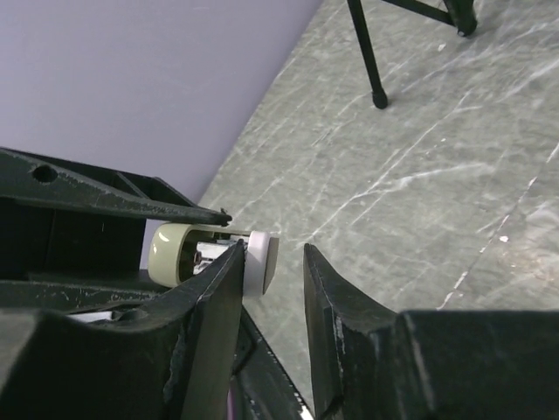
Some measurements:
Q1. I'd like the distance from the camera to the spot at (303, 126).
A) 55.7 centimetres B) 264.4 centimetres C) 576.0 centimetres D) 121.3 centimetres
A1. A

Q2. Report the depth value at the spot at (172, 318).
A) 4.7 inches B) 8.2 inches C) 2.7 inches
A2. C

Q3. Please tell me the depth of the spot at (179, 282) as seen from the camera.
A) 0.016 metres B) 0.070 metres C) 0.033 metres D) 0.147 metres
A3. D

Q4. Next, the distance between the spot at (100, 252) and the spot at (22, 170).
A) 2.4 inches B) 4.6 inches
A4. A

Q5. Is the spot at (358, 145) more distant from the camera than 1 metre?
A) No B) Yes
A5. A

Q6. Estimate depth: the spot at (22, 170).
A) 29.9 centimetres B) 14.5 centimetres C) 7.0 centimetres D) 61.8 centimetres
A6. B

